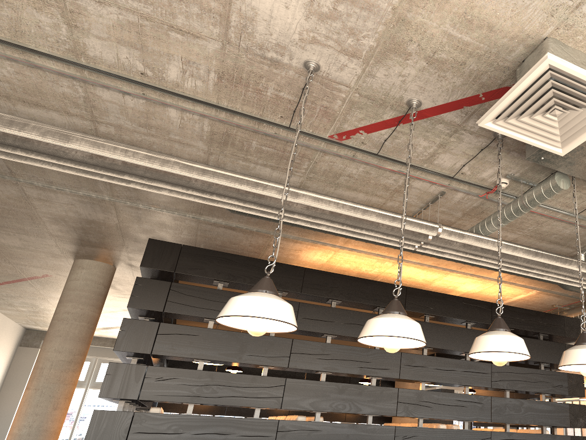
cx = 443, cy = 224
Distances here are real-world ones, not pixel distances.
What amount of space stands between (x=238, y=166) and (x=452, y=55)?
2211 millimetres

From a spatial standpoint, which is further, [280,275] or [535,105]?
[280,275]

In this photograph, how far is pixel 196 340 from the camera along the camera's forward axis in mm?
4489

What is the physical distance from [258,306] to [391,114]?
1.66 metres

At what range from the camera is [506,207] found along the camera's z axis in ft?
13.2

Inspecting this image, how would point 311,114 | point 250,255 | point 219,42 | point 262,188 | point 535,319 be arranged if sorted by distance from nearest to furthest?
point 219,42 < point 311,114 < point 262,188 < point 250,255 < point 535,319

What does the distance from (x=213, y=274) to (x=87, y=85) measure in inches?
85.9

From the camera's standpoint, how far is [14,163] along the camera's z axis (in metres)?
4.08

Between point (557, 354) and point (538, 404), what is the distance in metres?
0.75

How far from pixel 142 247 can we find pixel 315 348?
2766 mm

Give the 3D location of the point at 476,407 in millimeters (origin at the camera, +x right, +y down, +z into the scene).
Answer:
(389, 2153, 5612)

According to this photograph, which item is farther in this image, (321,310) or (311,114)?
(321,310)

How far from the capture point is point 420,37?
259cm

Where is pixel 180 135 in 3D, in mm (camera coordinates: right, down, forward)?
(-1980, -670, 3575)

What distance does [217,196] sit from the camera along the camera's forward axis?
12.0ft

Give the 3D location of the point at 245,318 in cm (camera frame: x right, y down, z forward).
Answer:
(-96, 46, 232)

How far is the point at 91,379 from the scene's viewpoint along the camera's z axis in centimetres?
1259

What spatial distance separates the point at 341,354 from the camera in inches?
200

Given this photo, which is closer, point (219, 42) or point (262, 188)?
point (219, 42)

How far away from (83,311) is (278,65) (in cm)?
549

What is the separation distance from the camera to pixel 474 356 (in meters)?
2.84

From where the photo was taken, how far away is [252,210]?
3881 mm

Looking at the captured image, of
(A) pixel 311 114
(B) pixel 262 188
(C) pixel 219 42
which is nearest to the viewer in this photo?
(C) pixel 219 42
